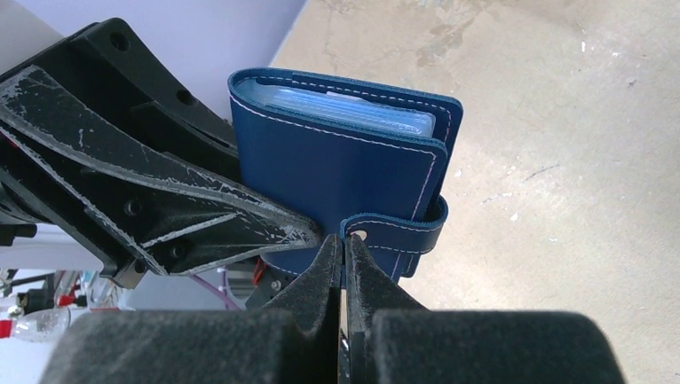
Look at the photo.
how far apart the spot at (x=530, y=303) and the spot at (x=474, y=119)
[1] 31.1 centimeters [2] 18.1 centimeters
2
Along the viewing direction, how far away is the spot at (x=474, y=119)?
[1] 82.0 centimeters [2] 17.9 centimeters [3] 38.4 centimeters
3
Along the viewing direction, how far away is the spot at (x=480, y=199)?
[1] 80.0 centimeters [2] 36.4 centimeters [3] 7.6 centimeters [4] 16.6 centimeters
2
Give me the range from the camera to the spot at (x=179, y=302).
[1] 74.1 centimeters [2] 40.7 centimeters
1
